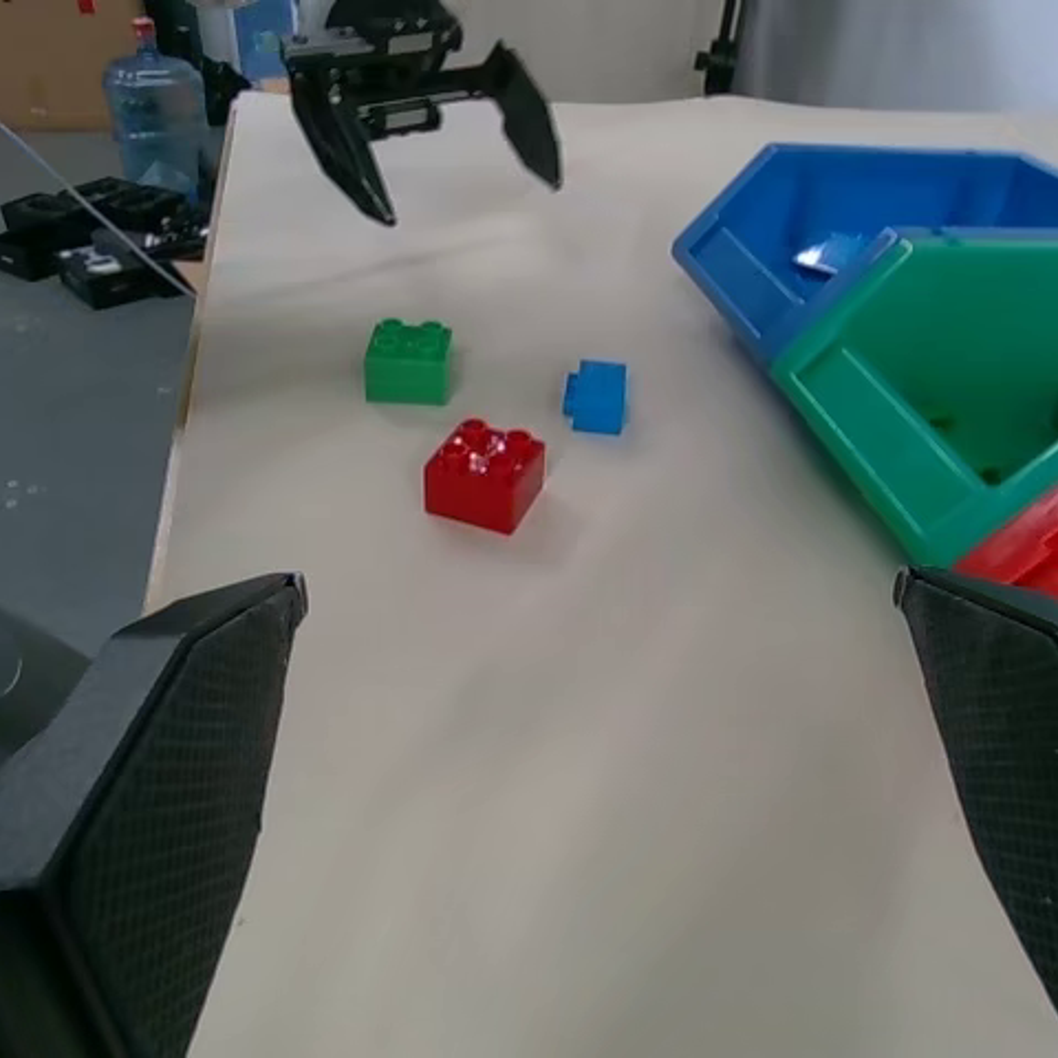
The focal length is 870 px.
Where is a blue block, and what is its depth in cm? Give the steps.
Position in the image: (594, 395)
Endpoints: (565, 394), (625, 400)
Span in the image = sqrt((625 - 565)^2 + (400 - 394)^2) = 60 px
Real span ≈ 2.3 cm
Distance = focal length * real span / span in the image = 870 * 2.3 / 60 = 33.3 cm
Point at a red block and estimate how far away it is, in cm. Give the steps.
Position in the image: (486, 472)
Endpoints: (430, 459), (538, 489)
Span in the image = sqrt((538 - 430)^2 + (489 - 459)^2) = 112 px
Real span ≈ 3.6 cm
Distance = focal length * real span / span in the image = 870 * 3.6 / 112 = 28.0 cm
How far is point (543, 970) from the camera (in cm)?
17.1
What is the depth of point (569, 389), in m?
0.335
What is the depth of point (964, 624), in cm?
8.8
